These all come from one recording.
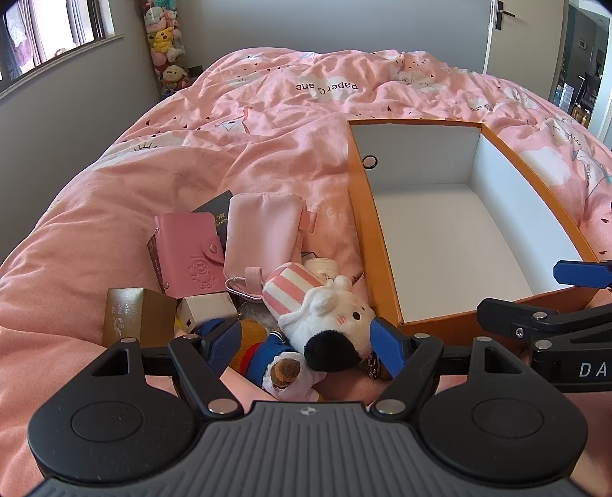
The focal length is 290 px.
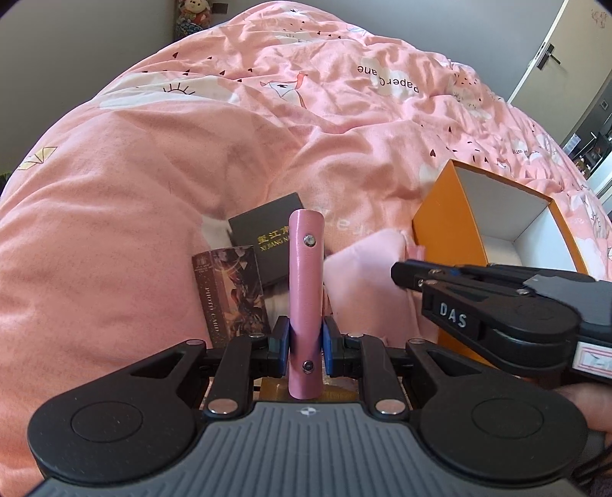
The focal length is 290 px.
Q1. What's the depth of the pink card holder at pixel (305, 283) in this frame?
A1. The depth is 138 mm.

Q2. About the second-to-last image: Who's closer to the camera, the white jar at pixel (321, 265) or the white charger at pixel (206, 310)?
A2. It's the white charger.

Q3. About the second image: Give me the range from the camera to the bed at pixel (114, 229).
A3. It's about 146 mm away.

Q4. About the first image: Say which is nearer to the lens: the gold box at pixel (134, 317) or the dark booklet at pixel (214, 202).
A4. the gold box

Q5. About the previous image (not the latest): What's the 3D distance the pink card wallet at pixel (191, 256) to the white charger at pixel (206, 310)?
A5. My estimate is 62 mm.

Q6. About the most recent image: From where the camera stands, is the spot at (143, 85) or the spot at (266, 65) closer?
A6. The spot at (143, 85) is nearer the lens.

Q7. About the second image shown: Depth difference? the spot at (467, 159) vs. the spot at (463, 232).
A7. The spot at (467, 159) is farther by 187 mm.

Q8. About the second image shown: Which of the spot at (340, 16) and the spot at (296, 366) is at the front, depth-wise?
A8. The spot at (296, 366), it seems.

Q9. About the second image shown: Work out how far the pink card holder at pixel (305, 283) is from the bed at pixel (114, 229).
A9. Looks like 121 mm.

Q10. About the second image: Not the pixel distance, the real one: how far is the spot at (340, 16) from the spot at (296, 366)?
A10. 2078 mm or so.

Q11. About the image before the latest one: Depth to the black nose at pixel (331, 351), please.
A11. Somewhere near 203 mm.

